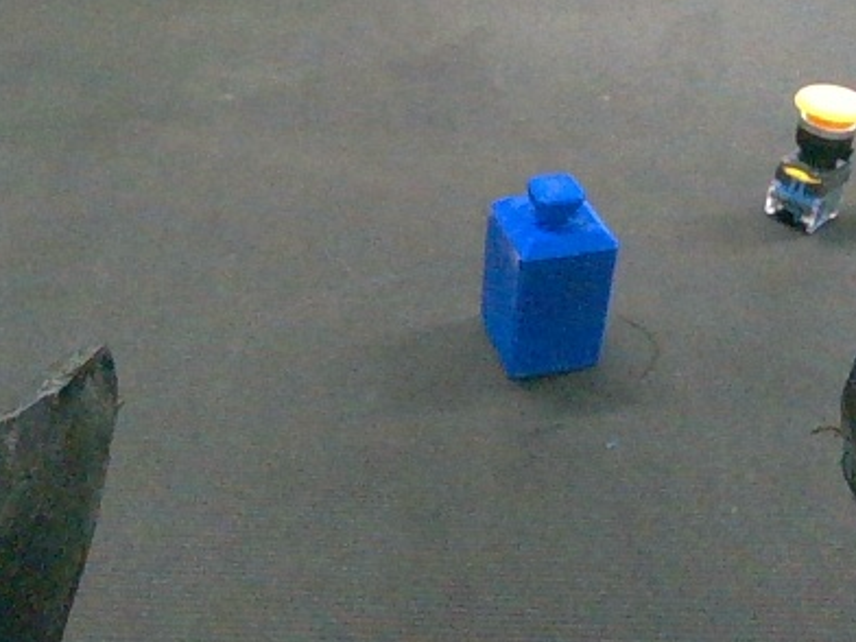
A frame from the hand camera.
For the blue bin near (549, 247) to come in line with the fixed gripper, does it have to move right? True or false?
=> False.
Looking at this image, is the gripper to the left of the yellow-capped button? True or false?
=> True.
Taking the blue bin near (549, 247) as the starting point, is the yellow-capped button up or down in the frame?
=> Up.
